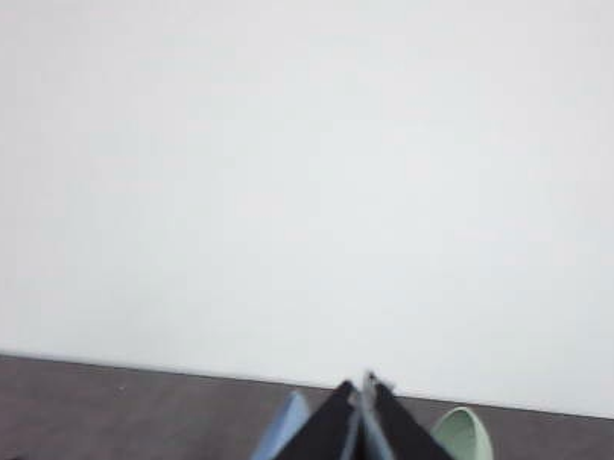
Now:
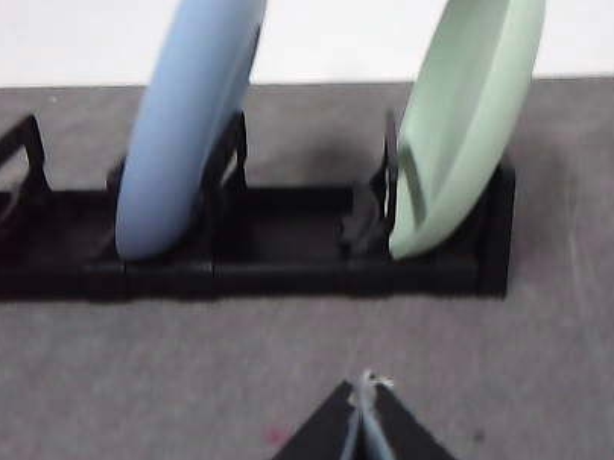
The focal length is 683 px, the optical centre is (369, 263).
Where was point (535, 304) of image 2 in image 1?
out of view
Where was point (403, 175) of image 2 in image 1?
out of view
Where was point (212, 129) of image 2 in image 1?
out of view
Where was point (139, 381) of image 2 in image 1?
out of view
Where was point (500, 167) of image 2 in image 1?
out of view
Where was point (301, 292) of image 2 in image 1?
out of view
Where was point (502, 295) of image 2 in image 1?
out of view
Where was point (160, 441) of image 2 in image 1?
out of view
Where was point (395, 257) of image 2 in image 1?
out of view
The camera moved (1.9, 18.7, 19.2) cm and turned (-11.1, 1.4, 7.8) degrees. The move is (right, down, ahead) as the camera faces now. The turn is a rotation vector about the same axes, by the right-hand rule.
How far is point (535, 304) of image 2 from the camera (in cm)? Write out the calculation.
Match in image 1: out of view, so can't triangulate
Estimated depth ≈ 38.3 cm
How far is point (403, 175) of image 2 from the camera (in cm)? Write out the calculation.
Match in image 1: out of view, so can't triangulate
Estimated depth ≈ 45.5 cm
